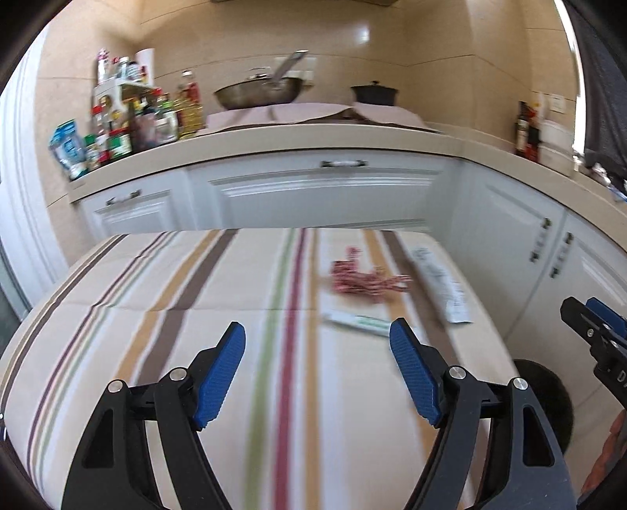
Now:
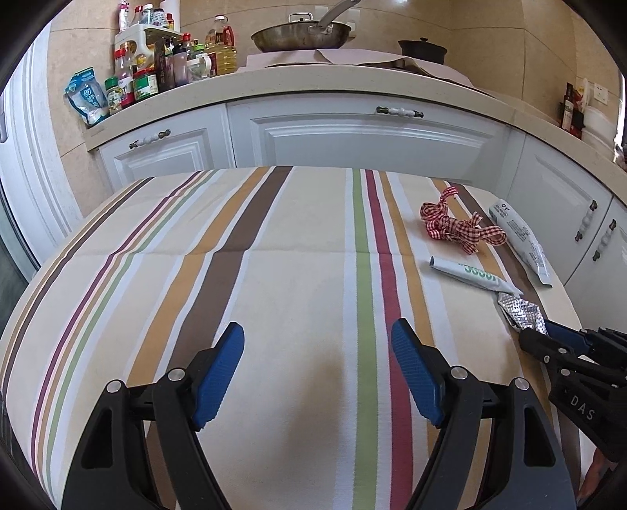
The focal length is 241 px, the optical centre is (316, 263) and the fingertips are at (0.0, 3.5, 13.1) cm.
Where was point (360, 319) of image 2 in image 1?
[263, 364]
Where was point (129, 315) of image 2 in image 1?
[106, 357]
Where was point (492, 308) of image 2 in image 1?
[386, 352]
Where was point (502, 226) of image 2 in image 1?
[417, 271]
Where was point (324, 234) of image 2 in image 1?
[249, 293]
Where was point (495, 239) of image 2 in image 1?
[400, 287]
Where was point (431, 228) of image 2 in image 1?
[338, 283]
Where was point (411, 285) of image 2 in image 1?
[310, 336]
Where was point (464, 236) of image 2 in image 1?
[366, 289]
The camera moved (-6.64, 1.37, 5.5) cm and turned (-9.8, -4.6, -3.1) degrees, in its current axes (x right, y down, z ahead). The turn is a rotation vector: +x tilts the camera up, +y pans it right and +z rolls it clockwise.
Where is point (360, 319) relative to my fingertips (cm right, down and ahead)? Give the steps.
In image 1: (263, 364)
Lens distortion: too large to triangulate
Depth ≈ 16.0 cm
Right of the camera ≈ 3.0 cm
Down from the camera ≈ 3.9 cm
Offset = (right, down, depth) − fingertips = (3.0, 3.9, 16.0) − (0.0, 3.5, 13.1) = (3.0, 0.4, 2.9) cm
Between the fingers? no
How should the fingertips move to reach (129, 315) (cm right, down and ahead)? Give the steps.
In image 1: (106, 357)
Lens distortion: too large to triangulate
Depth ≈ 15.8 cm
Right of the camera ≈ -16.2 cm
Down from the camera ≈ 4.5 cm
Offset = (right, down, depth) − fingertips = (-16.2, 4.5, 15.8) − (0.0, 3.5, 13.1) = (-16.2, 1.0, 2.7) cm
Between the fingers? no
